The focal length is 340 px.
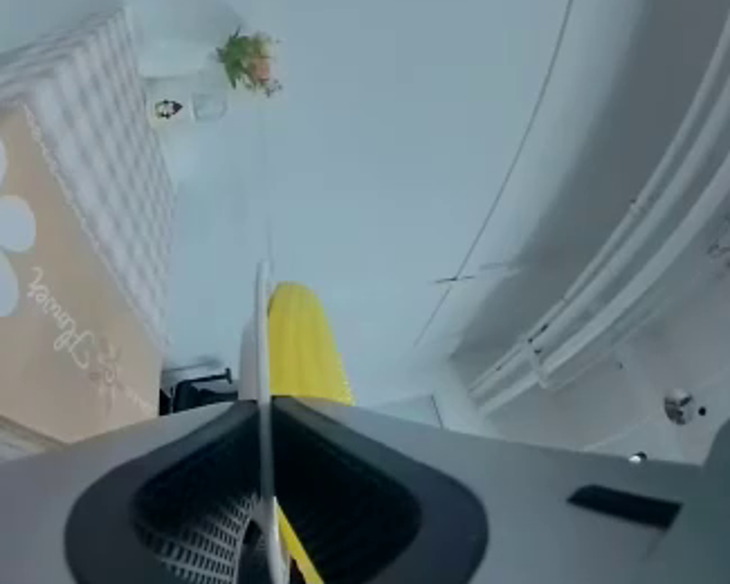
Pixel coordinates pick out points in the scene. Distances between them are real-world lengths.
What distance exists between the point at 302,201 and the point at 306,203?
0.069 ft

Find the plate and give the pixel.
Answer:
(263, 391)

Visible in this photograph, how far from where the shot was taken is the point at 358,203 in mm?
1220

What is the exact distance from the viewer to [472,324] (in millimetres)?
2377

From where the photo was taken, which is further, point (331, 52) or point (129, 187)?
point (331, 52)

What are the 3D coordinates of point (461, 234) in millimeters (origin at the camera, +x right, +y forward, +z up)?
(439, 1559, 247)

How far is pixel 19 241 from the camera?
21.6cm

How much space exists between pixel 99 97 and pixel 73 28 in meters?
0.223

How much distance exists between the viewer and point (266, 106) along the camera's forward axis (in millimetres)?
825

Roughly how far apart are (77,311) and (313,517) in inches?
16.32

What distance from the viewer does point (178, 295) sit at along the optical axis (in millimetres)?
1308

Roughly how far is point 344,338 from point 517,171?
1.222m

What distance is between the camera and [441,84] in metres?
0.949

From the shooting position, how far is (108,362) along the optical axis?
408 millimetres

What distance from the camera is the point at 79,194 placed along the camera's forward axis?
1.112 ft

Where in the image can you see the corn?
(313, 342)

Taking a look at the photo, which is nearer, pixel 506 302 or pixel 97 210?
pixel 97 210

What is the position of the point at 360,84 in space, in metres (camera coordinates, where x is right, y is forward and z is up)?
(0.015, 0.868, 0.584)

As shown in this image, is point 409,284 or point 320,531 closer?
point 320,531
